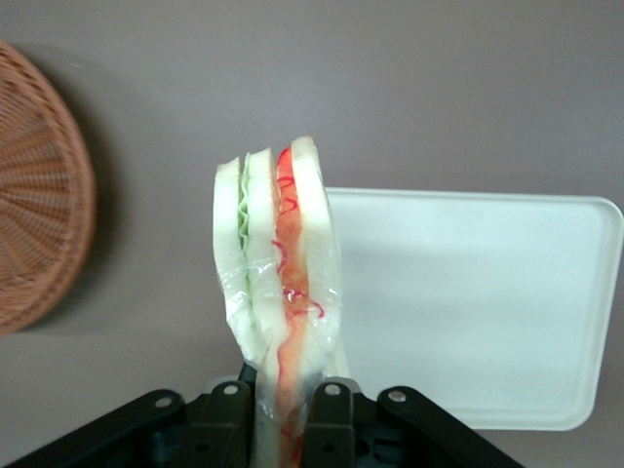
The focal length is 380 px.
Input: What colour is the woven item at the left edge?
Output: The woven item is orange-brown.
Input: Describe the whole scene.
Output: A black gripper holds a sandwich in clear wrapping above a plain grey surface. A white rectangular tray with rounded corners lies to the right, with nothing visible on it. Part of a round wicker basket shows at the left edge.
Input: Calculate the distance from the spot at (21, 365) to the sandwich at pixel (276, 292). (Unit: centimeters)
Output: roughly 43.6 centimetres
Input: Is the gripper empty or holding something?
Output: Holding something
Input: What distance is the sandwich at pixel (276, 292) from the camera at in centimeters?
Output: roughly 13.9 centimetres
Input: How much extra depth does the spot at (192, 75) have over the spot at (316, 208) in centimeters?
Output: roughly 22.1 centimetres
